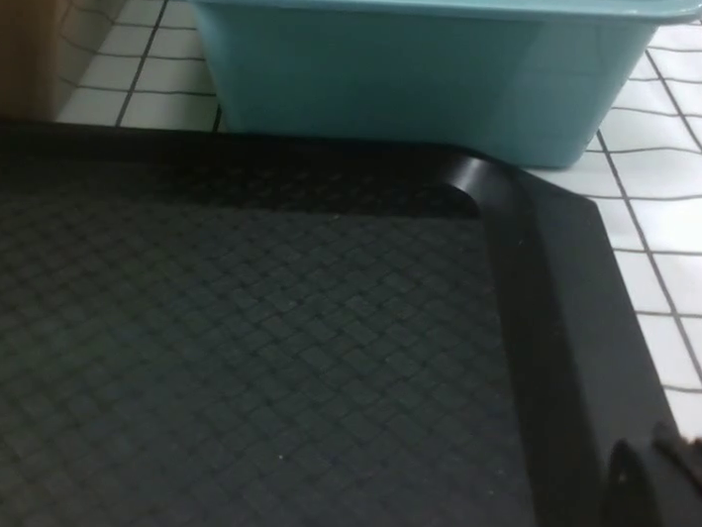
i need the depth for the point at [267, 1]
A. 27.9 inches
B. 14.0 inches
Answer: B. 14.0 inches
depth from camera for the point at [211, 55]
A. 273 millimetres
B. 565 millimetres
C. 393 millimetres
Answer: C. 393 millimetres
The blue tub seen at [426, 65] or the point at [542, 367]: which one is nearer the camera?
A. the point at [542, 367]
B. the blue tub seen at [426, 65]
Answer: A. the point at [542, 367]
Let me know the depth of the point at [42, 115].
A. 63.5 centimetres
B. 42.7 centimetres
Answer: B. 42.7 centimetres
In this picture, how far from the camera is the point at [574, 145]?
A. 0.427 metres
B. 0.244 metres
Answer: A. 0.427 metres
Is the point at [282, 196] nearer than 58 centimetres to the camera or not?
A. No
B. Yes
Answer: B. Yes
